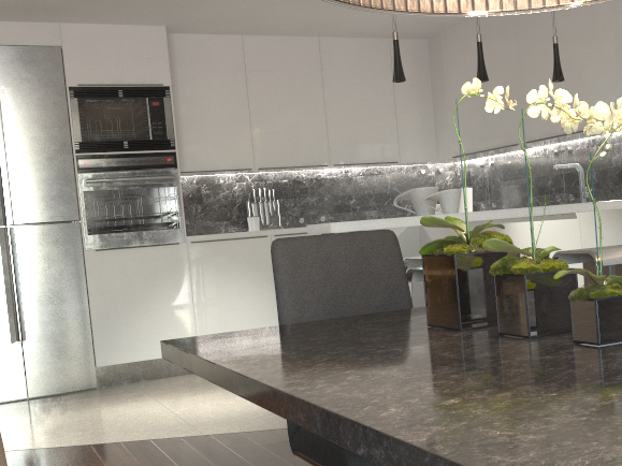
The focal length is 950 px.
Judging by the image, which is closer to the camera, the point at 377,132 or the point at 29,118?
the point at 29,118

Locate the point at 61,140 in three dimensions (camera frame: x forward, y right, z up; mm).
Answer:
(6839, -1648, 621)

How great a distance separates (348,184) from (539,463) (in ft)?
24.0

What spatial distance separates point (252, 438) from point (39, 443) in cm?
119

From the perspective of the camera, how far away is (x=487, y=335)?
5.62ft

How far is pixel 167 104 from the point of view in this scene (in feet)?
23.2

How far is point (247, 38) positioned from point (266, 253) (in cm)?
168

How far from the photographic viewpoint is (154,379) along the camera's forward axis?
7.01 metres

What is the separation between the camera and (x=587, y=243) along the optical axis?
5.45 metres

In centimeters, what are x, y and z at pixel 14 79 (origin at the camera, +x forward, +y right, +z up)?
(675, -191, 100)

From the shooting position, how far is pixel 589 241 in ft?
17.8

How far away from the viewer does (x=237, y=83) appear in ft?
24.6

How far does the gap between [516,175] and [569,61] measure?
1523mm

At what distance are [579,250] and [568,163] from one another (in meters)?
3.02

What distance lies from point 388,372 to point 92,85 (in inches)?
229

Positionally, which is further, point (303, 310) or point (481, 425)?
point (303, 310)

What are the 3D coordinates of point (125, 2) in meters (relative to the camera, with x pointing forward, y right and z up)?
(6.35, -1.14, 1.45)

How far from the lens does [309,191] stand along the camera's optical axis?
800 cm

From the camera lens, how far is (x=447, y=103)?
25.5ft

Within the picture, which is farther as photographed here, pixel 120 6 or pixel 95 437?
pixel 120 6

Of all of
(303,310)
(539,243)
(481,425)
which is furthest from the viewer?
(539,243)

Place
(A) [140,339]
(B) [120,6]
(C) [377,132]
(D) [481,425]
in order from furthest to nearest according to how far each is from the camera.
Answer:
(C) [377,132], (A) [140,339], (B) [120,6], (D) [481,425]

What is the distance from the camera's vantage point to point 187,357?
1940 mm
